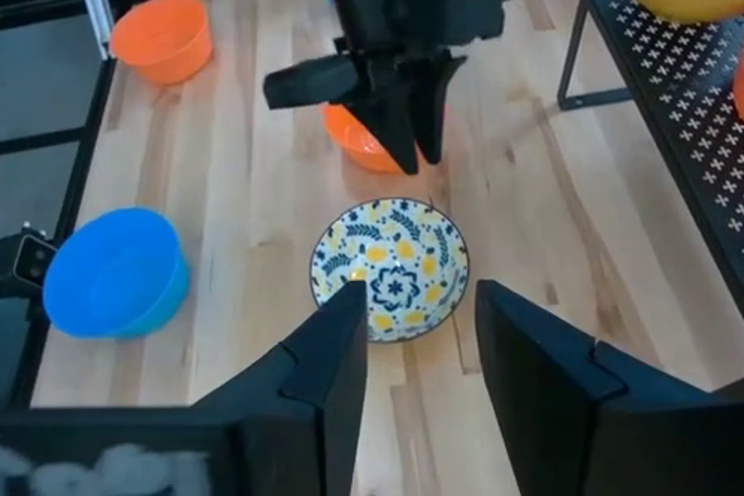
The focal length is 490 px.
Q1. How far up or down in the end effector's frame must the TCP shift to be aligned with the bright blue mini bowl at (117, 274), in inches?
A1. down by 5.7 inches

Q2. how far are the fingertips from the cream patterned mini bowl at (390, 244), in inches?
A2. about 12.0 inches

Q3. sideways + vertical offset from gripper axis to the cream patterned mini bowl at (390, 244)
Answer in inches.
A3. left by 0.3 inches, then down by 4.1 inches

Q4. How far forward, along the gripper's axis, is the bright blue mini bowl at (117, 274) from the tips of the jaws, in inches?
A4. about 12.2 inches

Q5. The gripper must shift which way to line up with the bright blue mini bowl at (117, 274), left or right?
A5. left

